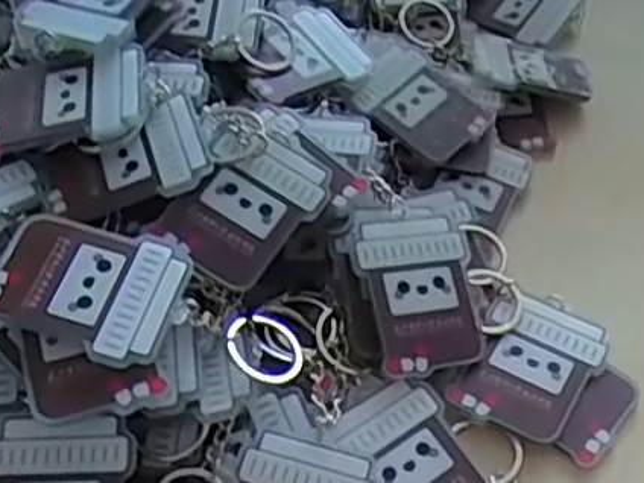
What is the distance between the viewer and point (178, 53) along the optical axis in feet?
1.100

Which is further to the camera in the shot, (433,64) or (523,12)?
(523,12)

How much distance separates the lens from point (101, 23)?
0.318 meters

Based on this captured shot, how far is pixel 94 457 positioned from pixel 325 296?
94mm

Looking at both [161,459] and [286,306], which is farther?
[286,306]

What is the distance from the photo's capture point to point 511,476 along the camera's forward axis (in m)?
0.281

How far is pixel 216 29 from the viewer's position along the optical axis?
0.345 metres

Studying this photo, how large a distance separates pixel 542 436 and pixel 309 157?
4.59 inches

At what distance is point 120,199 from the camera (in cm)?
29.1

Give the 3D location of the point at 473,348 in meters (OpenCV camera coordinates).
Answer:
(0.049, 0.035, 0.299)

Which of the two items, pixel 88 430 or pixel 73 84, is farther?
pixel 73 84

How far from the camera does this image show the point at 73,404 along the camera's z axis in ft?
0.830

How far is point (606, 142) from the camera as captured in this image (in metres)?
0.390

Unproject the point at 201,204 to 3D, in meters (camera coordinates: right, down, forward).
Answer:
(-0.038, -0.012, 0.290)

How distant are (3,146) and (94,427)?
0.322 ft

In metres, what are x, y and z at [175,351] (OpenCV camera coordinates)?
(-0.044, 0.033, 0.275)

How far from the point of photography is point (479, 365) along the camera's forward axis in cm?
30.0

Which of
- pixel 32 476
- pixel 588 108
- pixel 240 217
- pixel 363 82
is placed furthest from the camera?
pixel 588 108

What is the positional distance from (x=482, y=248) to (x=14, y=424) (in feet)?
0.562

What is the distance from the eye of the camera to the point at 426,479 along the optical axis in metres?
0.276

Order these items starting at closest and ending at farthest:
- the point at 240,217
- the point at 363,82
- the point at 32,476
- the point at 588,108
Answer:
the point at 32,476, the point at 240,217, the point at 363,82, the point at 588,108

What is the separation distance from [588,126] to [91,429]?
245 millimetres

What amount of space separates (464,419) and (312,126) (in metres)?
0.113
